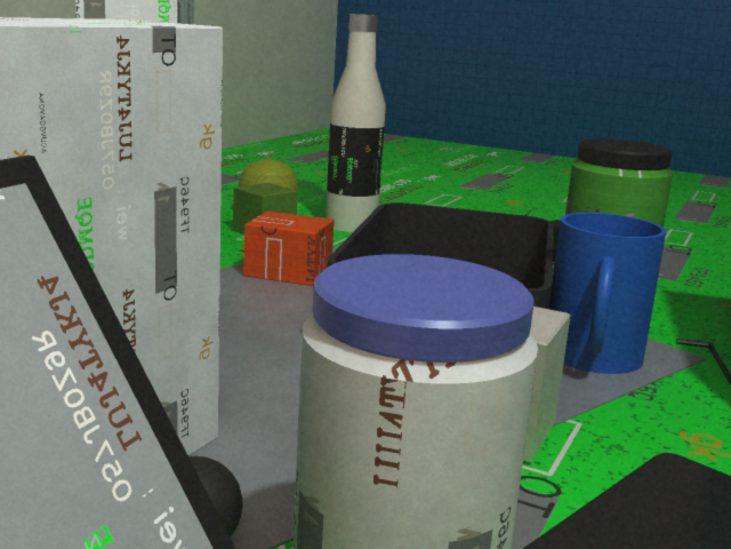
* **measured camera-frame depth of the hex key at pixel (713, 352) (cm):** 65.7
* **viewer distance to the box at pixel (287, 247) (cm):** 74.9
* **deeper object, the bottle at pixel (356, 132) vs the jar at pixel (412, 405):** bottle
